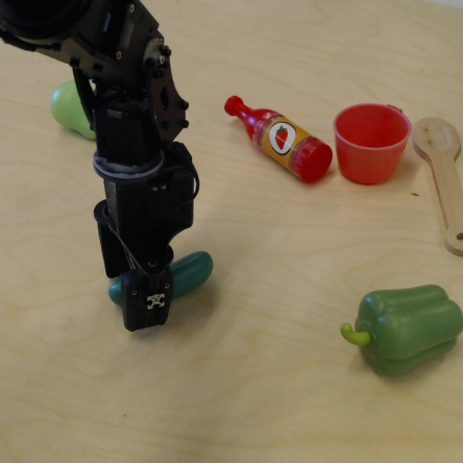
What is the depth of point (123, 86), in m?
0.316
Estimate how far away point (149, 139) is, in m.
0.347
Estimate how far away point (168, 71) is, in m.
0.327
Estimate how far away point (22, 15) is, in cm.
24.4
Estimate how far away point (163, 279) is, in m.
0.376
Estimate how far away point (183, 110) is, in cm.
36.2
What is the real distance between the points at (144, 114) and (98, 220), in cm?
11.2
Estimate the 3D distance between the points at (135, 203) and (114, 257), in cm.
8.5
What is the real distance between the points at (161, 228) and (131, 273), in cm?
3.3
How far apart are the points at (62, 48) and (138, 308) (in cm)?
17.4
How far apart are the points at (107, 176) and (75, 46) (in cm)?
9.4
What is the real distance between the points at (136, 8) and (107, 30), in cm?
1.8
